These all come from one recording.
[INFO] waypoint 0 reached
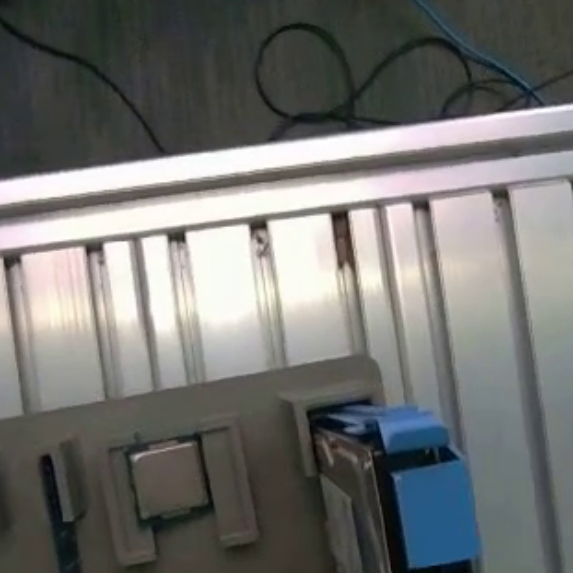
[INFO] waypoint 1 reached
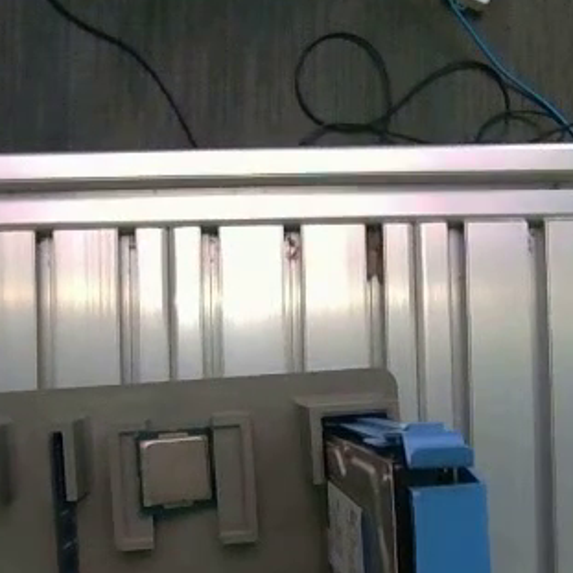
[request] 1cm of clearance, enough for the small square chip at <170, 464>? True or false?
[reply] false
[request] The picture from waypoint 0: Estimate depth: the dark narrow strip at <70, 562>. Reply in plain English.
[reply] The range from the camera to the dark narrow strip at <70, 562> is 32.9cm.
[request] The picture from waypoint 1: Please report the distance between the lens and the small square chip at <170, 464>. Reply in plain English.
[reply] The small square chip at <170, 464> is at a depth of 33.4cm.
